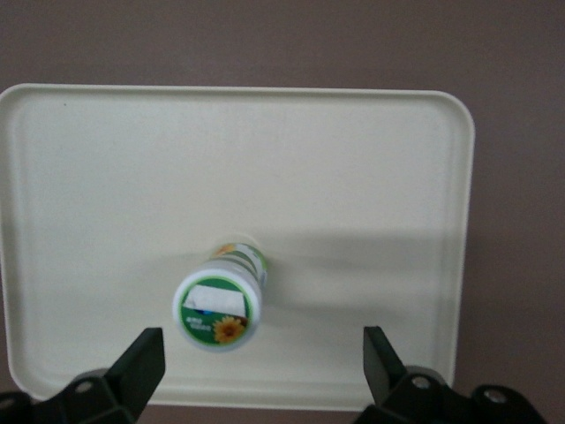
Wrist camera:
### Distance of point (382, 361) from the lens in cm? A rough figure will do.
roughly 11 cm

### Based on this photo, what's the distance between point (1, 172) and the gum located at (220, 305) in cm? A rough figure will do.
roughly 25 cm

### Estimate the camera's range to the gum located at (220, 305). [cm] A rough figure will do.
roughly 17 cm

### Compute the depth of point (494, 72) in camera coordinates. [cm] A rough figure will do.
roughly 27 cm

### Need depth of point (419, 74) from the camera. [cm] A rough figure will do.
roughly 27 cm

### Tell me how far into the scene point (202, 178) sits, measured from the camera. [cm] A rough figure will do.
roughly 28 cm

